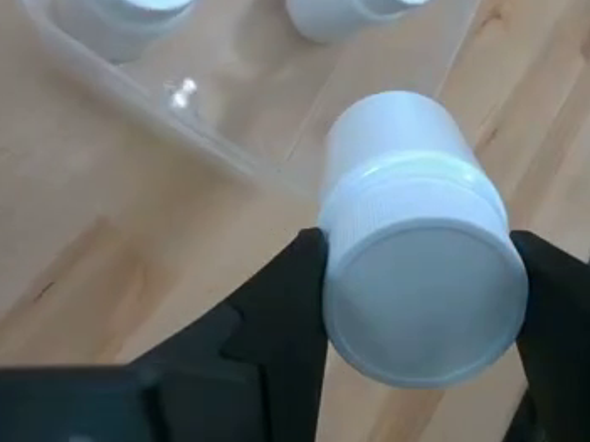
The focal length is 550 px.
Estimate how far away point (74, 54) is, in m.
0.216
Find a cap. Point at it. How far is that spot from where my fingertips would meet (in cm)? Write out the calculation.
Where the fingertips would meet: pixel (419, 255), depth ≈ 11.0 cm
Cap: pixel (426, 288), depth ≈ 9.1 cm
Forward = object depth - fingertip depth = 9.1 - 11.0 = -1.9 cm
Right of the fingertips ≈ -0.1 cm
Down from the fingertips ≈ 0.2 cm
Total distance = √(forward² + right² + down²) = √((-1.9)² + (-0.1)² + 0.2²) = 1.9 cm
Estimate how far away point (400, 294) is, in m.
0.091
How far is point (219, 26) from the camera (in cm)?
25.1
